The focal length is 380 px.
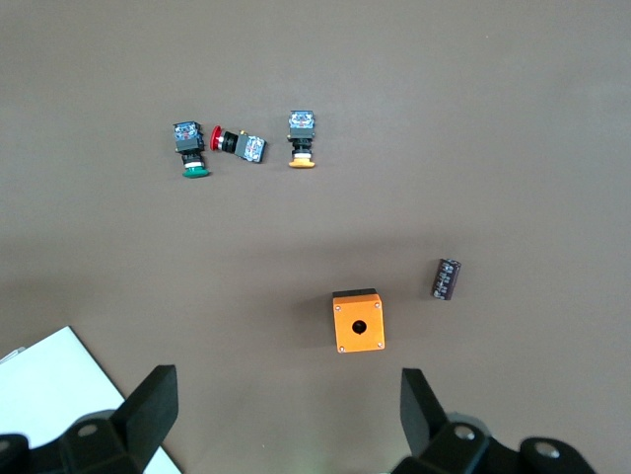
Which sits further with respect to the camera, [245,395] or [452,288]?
[245,395]

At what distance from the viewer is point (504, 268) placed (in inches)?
24.31

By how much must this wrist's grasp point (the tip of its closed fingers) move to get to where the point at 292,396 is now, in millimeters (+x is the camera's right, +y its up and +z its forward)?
(-34, -215, 498)

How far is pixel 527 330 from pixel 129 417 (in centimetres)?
67.1

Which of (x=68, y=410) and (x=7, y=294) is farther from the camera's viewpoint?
(x=7, y=294)

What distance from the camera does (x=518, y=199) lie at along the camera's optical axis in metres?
0.598

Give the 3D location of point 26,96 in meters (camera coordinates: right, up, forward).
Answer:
(-0.447, 0.218, 0.579)

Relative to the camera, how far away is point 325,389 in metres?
0.659

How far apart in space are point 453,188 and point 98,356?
2.156 feet

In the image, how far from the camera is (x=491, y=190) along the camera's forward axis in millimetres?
596

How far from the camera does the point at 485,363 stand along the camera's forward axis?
0.647m

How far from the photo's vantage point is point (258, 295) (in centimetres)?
63.1

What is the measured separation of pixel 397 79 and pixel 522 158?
0.747ft

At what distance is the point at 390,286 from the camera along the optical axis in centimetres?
62.6

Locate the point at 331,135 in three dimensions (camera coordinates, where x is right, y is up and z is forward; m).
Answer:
(0.021, 0.157, 0.585)

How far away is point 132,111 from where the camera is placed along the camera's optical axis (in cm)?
58.2

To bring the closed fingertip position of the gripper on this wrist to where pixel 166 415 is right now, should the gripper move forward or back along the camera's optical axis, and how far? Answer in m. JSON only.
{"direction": "back", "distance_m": 0.023}

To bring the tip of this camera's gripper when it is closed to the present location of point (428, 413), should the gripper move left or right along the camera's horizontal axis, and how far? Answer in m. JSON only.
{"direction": "right", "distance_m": 0.044}

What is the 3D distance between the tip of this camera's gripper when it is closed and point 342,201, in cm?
45.7

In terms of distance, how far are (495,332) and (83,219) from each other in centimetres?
70.3

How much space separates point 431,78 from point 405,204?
192 mm

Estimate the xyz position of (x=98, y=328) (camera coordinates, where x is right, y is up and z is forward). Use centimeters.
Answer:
(-37.4, -15.2, 64.3)

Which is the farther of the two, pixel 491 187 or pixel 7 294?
pixel 7 294

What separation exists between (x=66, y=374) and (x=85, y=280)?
0.483 ft

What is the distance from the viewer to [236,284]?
2.060 ft
